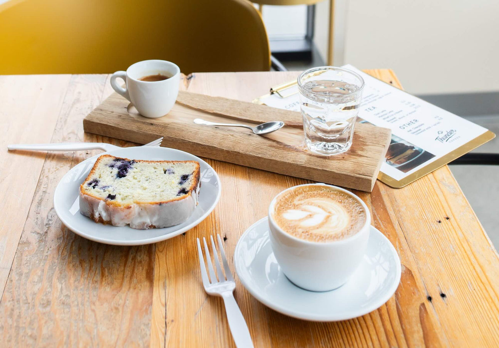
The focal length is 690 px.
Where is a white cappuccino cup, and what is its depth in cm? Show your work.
Position in the image: (321, 247)
Endpoints: (305, 184), (331, 289)
Span in pixels = sqrt((331 - 305)**2 + (289 - 184)**2) = 108 px
Physical span ~ 9.1 cm
Depth = focal length * physical span / span in pixels = 690 * 9.1 / 108 = 58.1 cm
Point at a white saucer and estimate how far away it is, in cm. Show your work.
Position in the image: (127, 233)
Endpoints: (55, 210), (220, 188)
Span in pixels = sqrt((220 - 55)**2 + (210 - 188)**2) = 166 px
Physical span ~ 16.9 cm
Depth = focal length * physical span / span in pixels = 690 * 16.9 / 166 = 70.2 cm
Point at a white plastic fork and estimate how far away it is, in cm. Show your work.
Position in the image: (72, 145)
Endpoints: (7, 147), (159, 144)
Span in pixels = sqrt((159 - 7)**2 + (147 - 144)**2) = 152 px
Physical span ~ 18.1 cm
Depth = focal length * physical span / span in pixels = 690 * 18.1 / 152 = 82.2 cm
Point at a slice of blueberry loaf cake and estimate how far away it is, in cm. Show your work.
Position in the image: (141, 192)
Endpoints: (80, 194), (198, 190)
Span in pixels = sqrt((198 - 80)**2 + (194 - 190)**2) = 118 px
Physical span ~ 12.0 cm
Depth = focal length * physical span / span in pixels = 690 * 12.0 / 118 = 70.2 cm
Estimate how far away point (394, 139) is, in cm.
84.5
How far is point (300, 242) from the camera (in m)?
0.567
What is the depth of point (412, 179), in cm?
76.4
